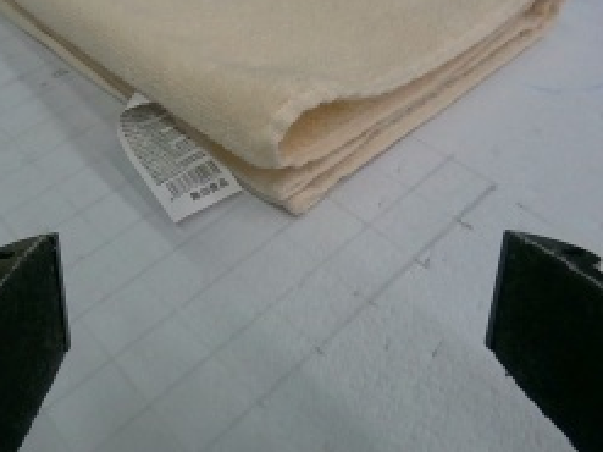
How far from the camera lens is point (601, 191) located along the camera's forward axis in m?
0.207

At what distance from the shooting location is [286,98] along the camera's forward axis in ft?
0.554

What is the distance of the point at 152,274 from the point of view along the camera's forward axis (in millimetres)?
173

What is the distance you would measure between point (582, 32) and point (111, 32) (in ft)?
0.717

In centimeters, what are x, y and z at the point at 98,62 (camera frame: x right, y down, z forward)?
(-8.6, -7.0, 21.8)

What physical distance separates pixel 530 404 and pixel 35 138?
8.03 inches

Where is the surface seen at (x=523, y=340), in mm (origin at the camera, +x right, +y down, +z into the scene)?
(37, 20, 97)

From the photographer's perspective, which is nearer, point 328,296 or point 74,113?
point 328,296

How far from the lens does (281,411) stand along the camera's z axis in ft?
0.481

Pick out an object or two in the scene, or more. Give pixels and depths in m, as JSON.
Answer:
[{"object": "white label", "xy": [179, 169], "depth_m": 0.194}, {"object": "towel", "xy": [279, 32], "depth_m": 0.221}]

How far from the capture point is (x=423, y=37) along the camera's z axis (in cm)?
21.9

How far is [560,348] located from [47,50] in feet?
0.859

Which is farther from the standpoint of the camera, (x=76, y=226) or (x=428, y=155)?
(x=428, y=155)

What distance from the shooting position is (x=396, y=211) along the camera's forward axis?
197 millimetres

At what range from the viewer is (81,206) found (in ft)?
0.622

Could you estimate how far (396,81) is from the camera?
20.1 cm

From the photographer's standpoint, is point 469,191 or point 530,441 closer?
point 530,441

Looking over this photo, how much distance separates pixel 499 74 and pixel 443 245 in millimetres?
105
